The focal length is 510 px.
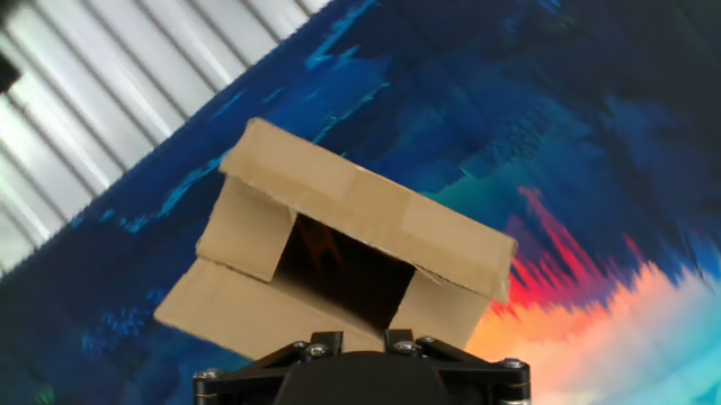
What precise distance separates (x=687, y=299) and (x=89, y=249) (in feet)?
1.957

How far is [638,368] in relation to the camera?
0.515 metres

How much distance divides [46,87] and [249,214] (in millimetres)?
288

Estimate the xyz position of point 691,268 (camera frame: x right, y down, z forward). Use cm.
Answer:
(32.7, 5.9, 51.1)

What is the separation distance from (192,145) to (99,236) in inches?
5.01

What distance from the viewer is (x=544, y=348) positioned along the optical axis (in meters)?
0.512

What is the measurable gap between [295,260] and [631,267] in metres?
0.333

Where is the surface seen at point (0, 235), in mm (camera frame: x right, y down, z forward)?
(-359, 26, 500)

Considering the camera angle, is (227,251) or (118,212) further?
(118,212)

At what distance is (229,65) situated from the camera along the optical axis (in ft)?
1.630

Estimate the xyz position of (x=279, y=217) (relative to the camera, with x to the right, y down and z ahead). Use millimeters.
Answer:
(-62, 6, 368)

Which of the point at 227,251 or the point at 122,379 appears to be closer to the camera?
the point at 227,251

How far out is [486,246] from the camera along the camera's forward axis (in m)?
0.351

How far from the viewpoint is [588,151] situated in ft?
1.655

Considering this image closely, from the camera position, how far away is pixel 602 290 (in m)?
0.511

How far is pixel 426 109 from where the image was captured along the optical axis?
501 millimetres

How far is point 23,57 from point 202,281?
328 millimetres

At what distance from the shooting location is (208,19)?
0.495 m

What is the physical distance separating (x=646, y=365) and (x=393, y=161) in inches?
12.88

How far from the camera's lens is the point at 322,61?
19.60 inches

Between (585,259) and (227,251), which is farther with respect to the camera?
(585,259)
